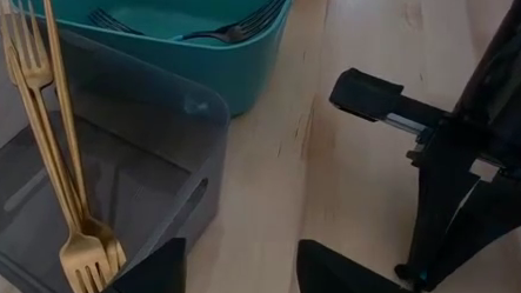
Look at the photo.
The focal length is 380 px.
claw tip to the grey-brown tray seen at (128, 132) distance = 0.20 meters
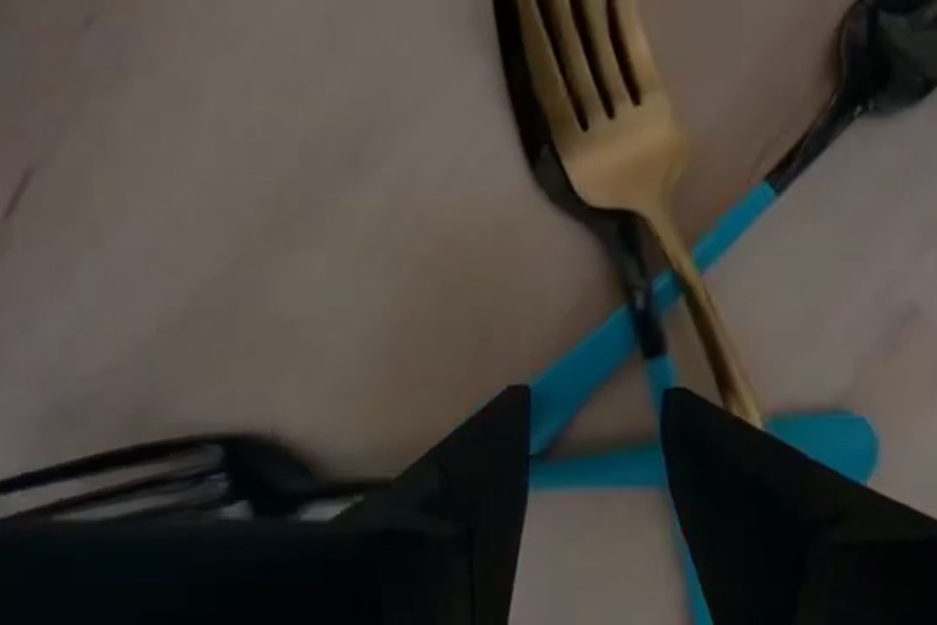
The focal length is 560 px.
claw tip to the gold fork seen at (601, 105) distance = 0.06 meters
